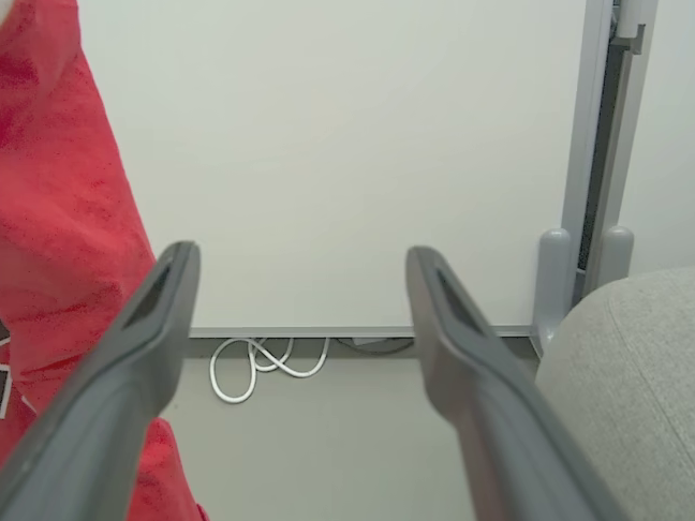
Figure out the depth difference between the point at 150,73 and the closer point at 59,178
Use a full sentence. Taking the point at 59,178 as the reference, the point at 150,73 is farther away by 50.6 cm.
I want to know how far the point at 299,165 is from the camera. Use a full sentence. From where the picture was taken, the point at 299,165 is about 71.0 cm away.
i need the depth for the point at 492,114
Use a full sentence. From where the picture was taken, the point at 492,114 is about 66.4 cm away.
Camera-to-point at 260,61 range? Use a full sentence. The point at 260,61 is at a depth of 64.4 cm.
Would the point at 83,330 be more than 40 cm from the camera in this shot? Write 1 for yes and 0 for no. 0
